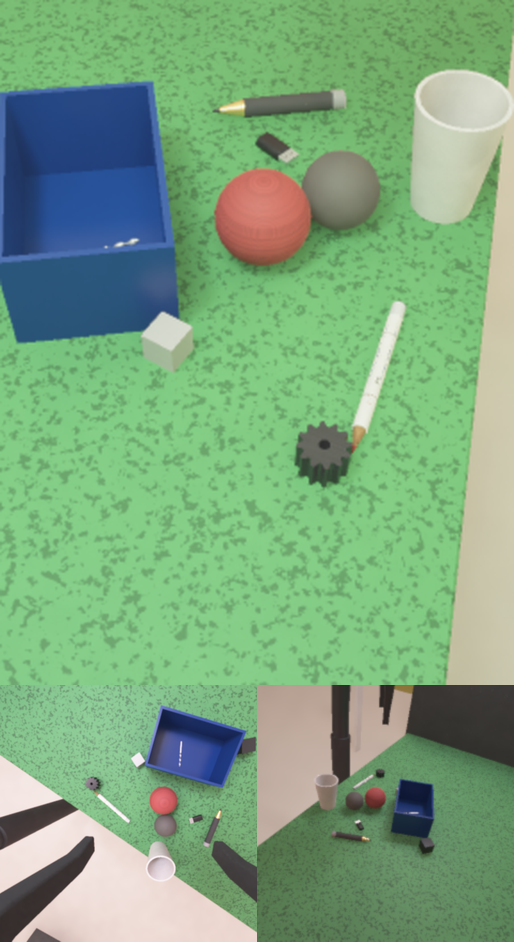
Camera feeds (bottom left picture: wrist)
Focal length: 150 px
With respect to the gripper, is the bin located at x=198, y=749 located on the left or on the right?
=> right
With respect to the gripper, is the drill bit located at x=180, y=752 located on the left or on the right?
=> right
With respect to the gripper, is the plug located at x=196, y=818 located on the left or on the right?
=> right
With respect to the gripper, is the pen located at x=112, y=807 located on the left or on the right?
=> left
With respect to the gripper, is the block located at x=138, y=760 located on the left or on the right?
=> left
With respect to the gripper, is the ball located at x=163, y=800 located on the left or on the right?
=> right
